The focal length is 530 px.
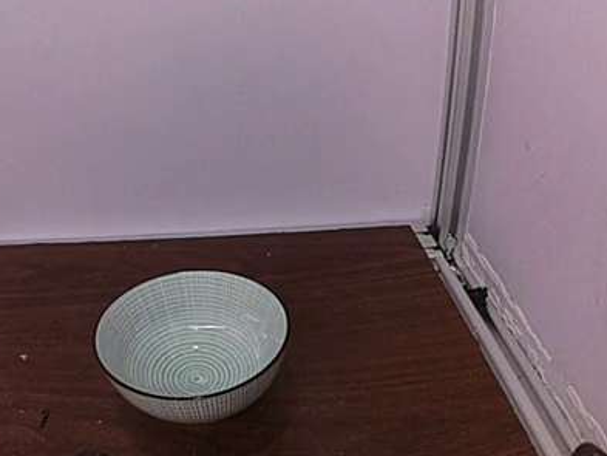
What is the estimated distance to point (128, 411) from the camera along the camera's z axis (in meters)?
0.303

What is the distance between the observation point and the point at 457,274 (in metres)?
0.486

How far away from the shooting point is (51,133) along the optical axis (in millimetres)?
450

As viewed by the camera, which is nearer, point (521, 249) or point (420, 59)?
point (521, 249)

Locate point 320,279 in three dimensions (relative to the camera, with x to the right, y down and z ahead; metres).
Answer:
(0.014, 0.042, 0.432)

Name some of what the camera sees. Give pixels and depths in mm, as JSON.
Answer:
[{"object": "pale blue bowl", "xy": [193, 342], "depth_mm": 319}]

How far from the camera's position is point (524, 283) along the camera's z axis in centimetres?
41.2

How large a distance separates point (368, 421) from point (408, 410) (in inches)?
1.05

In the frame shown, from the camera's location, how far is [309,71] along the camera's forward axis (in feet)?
1.486

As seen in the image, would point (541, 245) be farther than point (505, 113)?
No

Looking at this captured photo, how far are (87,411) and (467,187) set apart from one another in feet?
1.282

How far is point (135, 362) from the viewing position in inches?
11.59

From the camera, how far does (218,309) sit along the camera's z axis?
1.074 feet

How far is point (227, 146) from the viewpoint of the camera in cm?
47.8

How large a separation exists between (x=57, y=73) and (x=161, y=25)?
10.6 cm

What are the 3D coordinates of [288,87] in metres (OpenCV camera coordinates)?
(-0.014, -0.126, 0.458)

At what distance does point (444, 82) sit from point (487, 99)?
0.046 metres

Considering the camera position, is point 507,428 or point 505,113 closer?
point 507,428
